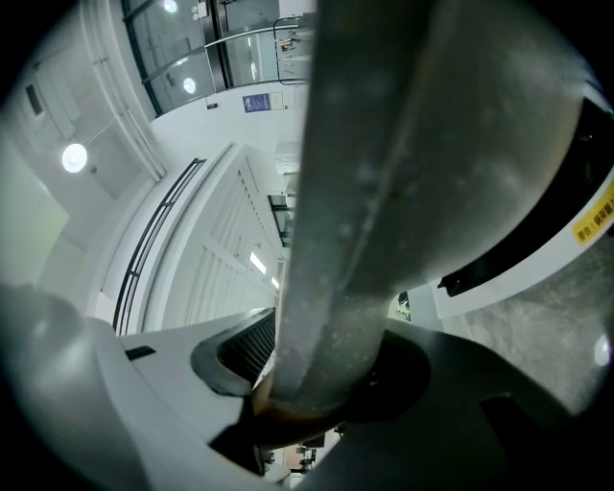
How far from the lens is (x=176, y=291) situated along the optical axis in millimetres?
1219

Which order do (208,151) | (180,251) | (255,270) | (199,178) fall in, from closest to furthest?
(180,251)
(199,178)
(208,151)
(255,270)

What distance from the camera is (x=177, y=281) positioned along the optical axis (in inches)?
49.20

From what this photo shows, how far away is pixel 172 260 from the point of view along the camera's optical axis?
48.53 inches

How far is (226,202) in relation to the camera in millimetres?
2533

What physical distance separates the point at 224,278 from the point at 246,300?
104.9cm

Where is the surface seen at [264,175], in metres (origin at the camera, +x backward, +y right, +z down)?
(-2.931, -0.941, -1.435)

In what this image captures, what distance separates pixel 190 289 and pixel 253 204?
101.80 inches

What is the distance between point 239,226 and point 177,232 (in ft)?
5.64

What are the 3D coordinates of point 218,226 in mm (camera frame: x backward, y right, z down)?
(-2346, -1592, -270)

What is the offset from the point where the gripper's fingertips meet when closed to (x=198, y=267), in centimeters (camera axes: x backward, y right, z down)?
(-173.5, -161.6, 32.1)

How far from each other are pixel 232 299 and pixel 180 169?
3321 millimetres

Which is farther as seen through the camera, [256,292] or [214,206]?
[256,292]

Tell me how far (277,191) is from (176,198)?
83.41 inches

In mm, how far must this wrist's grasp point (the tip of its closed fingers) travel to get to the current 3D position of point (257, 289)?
4237

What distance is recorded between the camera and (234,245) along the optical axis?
292.2 cm

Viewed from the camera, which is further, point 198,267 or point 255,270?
point 255,270

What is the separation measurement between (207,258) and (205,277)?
0.31 meters

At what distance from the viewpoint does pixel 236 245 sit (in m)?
2.98

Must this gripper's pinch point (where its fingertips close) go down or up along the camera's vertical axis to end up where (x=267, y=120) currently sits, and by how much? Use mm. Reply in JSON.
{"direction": "up", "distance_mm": 2046}

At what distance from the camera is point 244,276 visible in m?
3.21

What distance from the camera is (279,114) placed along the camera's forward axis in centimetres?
184.4

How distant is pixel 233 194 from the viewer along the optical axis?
2.71 m

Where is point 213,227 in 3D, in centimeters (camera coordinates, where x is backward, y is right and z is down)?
(-222.5, -160.8, -24.2)

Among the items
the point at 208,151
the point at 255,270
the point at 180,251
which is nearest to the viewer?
the point at 180,251
